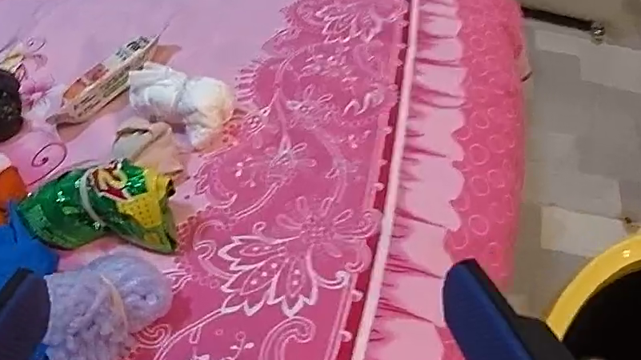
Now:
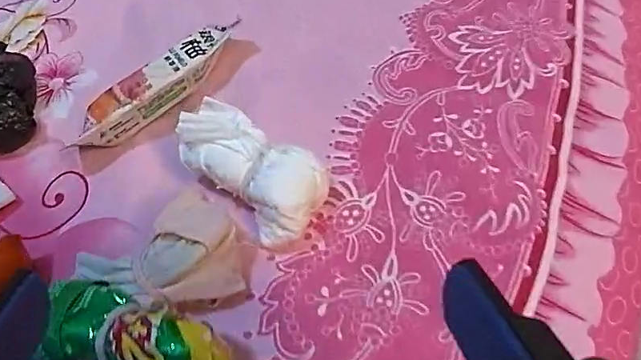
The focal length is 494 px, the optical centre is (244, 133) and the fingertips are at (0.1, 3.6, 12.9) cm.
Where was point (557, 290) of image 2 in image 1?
[415, 139]
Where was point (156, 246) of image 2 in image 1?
[118, 143]
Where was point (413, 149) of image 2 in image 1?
[292, 77]
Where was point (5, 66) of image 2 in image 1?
out of view
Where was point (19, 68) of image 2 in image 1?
[9, 80]
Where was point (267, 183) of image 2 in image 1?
[190, 97]
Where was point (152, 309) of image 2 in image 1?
[117, 160]
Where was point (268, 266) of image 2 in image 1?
[198, 160]
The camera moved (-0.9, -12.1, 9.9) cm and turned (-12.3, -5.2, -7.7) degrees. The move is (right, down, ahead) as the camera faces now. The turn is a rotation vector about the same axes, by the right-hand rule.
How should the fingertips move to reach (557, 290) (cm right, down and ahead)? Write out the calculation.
Same point in image 1: (415, 139)
Lens distortion: too large to triangulate
Depth ≈ 19.9 cm
Right of the camera ≈ 15.5 cm
Down from the camera ≈ 7.8 cm
Offset = (right, down, depth) - fingertips = (15.5, 7.8, 19.9) - (0.1, 3.6, 12.9) = (15.4, 4.2, 7.0) cm
Is that point where the fingertips would close? no
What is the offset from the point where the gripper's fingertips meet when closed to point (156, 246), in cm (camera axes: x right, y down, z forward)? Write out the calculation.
Same point in image 1: (118, 143)
Lens distortion: small
Corrected for the turn = (118, 143) rotated by (12.3, 5.2, 7.7) degrees = (170, 23)
Disparity in y = 23 - 246 = -223 px
Pixels from centre = 23 - 133 = -110 px
Depth = (focal length * move down - pixels from centre * move ahead) / disparity = (494 * (-12.1) - (-110) * 9.9) / (-223) = (-5977.4 - (-1089)) / (-223) = -4888.4 / (-223) = 21.9 cm
Right of the camera ≈ -4.0 cm
Down from the camera ≈ 5.2 cm
Offset = (right, down, depth) - fingertips = (-4.0, 5.2, 21.9) - (0.1, 3.6, 12.9) = (-4.1, 1.6, 9.0) cm
Is that point where the fingertips would close? no
